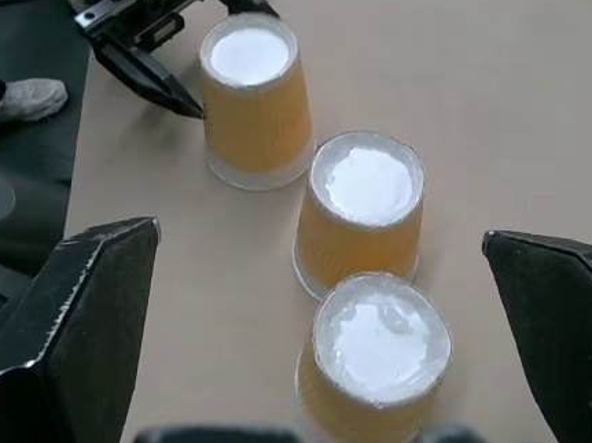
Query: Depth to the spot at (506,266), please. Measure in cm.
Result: approx. 9.6 cm
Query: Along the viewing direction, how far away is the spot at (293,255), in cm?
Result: approx. 31.4 cm
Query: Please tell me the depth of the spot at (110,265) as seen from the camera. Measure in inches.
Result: approx. 3.0 in
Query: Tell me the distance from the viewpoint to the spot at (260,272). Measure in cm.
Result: approx. 31.0 cm
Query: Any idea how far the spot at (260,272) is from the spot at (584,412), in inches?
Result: approx. 9.5 in
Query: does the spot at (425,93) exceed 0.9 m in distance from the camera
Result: no
